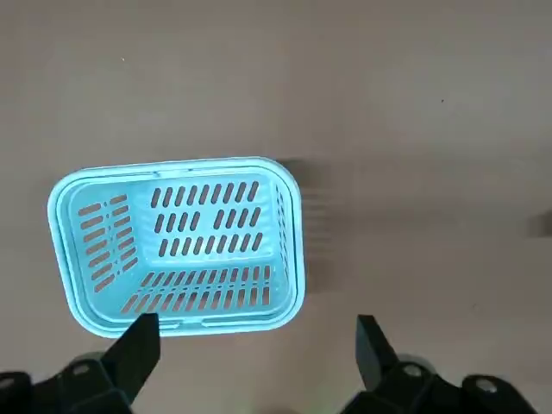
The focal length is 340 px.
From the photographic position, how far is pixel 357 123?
0.57m

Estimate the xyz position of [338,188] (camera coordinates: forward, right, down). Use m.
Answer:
(0.597, 0.109, -0.042)

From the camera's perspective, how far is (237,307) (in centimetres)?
48.9

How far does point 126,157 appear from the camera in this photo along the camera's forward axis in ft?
1.92

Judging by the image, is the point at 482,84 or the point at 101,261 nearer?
the point at 101,261

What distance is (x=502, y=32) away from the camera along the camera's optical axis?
0.54 metres

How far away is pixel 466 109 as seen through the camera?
0.57 metres

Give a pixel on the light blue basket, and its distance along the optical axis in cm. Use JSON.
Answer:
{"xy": [177, 245], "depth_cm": 62.0}

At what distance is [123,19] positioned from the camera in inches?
21.13

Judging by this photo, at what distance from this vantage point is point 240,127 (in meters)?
0.57

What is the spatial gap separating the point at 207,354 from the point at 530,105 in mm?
747

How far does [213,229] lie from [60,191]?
255mm

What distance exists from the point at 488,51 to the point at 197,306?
0.62m

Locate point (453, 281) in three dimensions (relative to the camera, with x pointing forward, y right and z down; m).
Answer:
(0.636, 0.336, 0.134)

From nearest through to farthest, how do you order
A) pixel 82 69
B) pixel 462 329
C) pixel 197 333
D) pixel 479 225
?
1. pixel 197 333
2. pixel 82 69
3. pixel 479 225
4. pixel 462 329

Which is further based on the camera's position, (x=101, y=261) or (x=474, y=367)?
(x=474, y=367)

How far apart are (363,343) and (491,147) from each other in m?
0.59

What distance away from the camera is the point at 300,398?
2.284 ft
